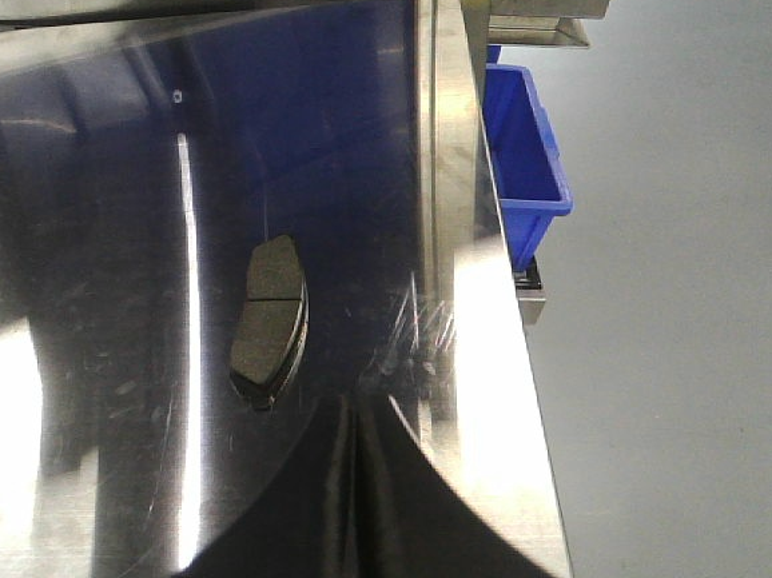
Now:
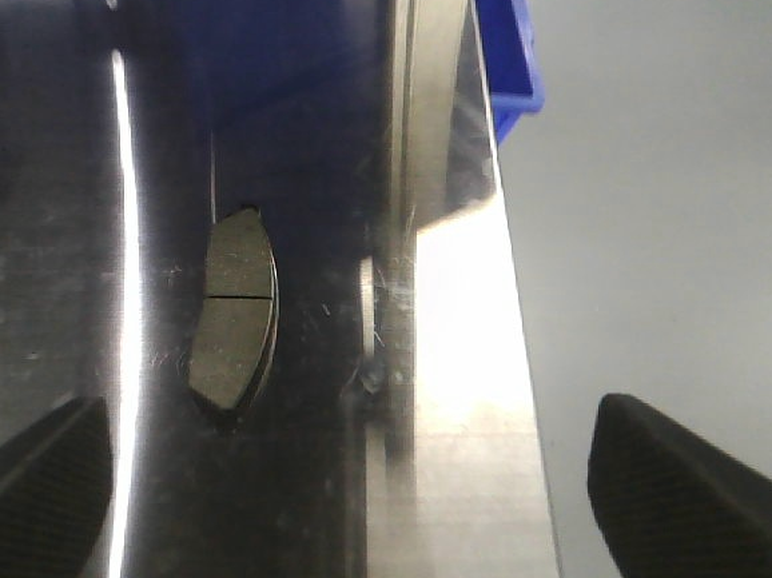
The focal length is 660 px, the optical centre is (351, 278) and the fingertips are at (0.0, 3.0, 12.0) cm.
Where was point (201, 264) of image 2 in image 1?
[244, 278]
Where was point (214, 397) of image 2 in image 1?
[249, 374]
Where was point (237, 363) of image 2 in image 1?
[270, 349]
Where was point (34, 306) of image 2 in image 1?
[107, 317]
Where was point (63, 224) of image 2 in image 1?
[133, 257]
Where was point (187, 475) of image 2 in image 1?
[227, 442]
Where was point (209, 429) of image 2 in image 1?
[245, 405]
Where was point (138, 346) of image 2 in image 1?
[191, 343]
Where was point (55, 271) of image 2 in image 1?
[125, 291]
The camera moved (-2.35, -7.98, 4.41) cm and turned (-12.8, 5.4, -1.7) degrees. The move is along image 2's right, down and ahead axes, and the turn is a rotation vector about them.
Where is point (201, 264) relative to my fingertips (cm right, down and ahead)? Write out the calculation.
Same point in image 1: (244, 278)
Lens distortion: small
Without the rotation = (244, 278) rotated by (12.8, -5.4, 1.7) degrees = (177, 122)
Disparity in y = 122 - 264 = -142 px
Pixels from centre = 122 - 278 = -156 px
Depth = (focal length * move down - pixels from centre * move ahead) / disparity = (660 * (-7.98) - (-156) * 4.41) / (-142) = (-5266.8 - (-687.96)) / (-142) = -4578.84 / (-142) = 32.2 cm
Right of the camera = (x - centre x) * depth / focal length = (201 - 351) * 32.2 / 660 = -7.3 cm
Down from the camera = (y - centre y) * depth / focal length = (264 - 278) * 32.2 / 660 = -0.7 cm
Offset = (right, down, depth) - fingertips = (-7.3, -0.7, 32.2) - (0.0, 3.0, 12.0) = (-7.3, -3.7, 20.2) cm
Between the fingers? no
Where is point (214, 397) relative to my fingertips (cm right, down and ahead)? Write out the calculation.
Same point in image 1: (249, 374)
Lens distortion: small
Without the rotation = (249, 374) rotated by (12.8, -5.4, 1.7) degrees = (184, 222)
Disparity in y = 222 - 397 = -175 px
Pixels from centre = 222 - 278 = -56 px
Depth = (focal length * move down - pixels from centre * move ahead) / disparity = (660 * (-7.98) - (-56) * 4.41) / (-175) = (-5266.8 - (-246.96)) / (-175) = -5019.84 / (-175) = 28.7 cm
Right of the camera = (x - centre x) * depth / focal length = (214 - 351) * 28.7 / 660 = -6.0 cm
Down from the camera = (y - centre y) * depth / focal length = (397 - 278) * 28.7 / 660 = 5.2 cm
Offset = (right, down, depth) - fingertips = (-6.0, 5.2, 28.7) - (0.0, 3.0, 12.0) = (-6.0, 2.2, 16.7) cm
Between the fingers? no
